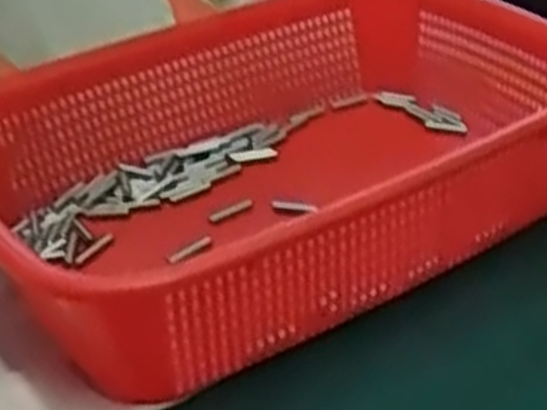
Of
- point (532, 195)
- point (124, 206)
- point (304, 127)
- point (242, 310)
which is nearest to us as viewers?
point (242, 310)

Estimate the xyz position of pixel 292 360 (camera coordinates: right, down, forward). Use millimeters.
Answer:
(8, 63, 435)

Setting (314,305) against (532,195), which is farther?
(532,195)

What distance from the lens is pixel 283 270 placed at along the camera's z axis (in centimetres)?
40.5

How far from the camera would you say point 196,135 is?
580 millimetres

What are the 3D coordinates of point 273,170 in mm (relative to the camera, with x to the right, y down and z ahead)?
(0, -18, 551)

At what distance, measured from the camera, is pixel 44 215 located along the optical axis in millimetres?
536

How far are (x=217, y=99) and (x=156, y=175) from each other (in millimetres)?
60

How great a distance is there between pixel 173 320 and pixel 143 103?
0.188 meters

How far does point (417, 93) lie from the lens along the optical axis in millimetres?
602

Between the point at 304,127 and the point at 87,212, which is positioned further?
the point at 304,127

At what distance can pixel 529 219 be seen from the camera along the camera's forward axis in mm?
489

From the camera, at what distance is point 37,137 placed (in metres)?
0.526

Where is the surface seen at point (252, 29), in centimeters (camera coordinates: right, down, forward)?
(-1.1, -9.4, 57.0)

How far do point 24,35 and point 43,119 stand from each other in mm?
72

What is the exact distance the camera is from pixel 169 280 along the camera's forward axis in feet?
1.241

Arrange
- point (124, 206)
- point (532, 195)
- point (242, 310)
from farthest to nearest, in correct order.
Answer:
point (124, 206) > point (532, 195) > point (242, 310)

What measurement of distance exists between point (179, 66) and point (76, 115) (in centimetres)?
5.8

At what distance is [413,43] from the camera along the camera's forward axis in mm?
593

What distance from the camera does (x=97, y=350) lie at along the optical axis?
405 millimetres

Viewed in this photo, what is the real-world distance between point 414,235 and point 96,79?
190 millimetres

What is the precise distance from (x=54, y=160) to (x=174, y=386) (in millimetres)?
165

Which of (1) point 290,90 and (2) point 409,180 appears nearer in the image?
(2) point 409,180
